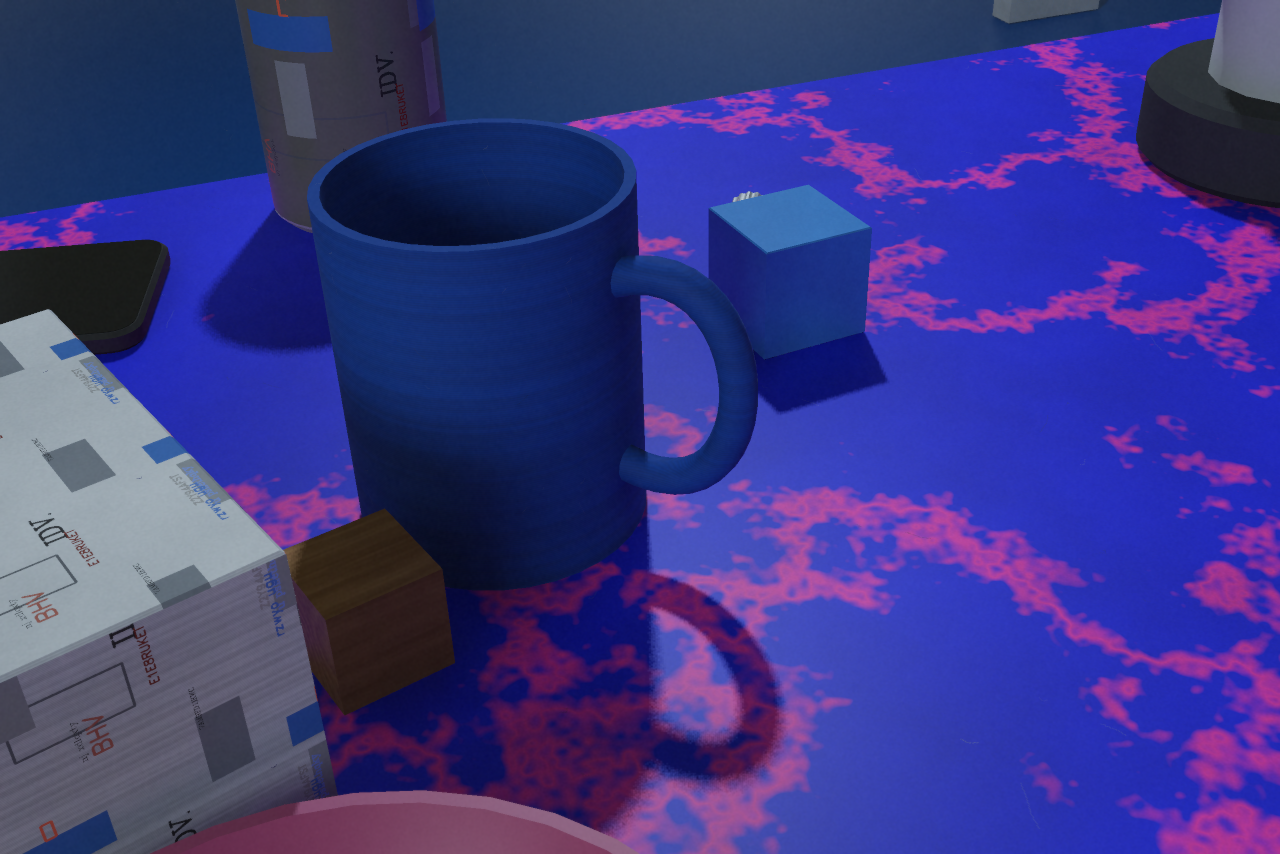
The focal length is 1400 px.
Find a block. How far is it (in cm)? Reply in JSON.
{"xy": [370, 609], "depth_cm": 32.5}
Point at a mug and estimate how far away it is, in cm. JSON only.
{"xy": [508, 344], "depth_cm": 33.1}
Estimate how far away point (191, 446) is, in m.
0.434
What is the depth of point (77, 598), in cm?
24.8
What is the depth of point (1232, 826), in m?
0.300
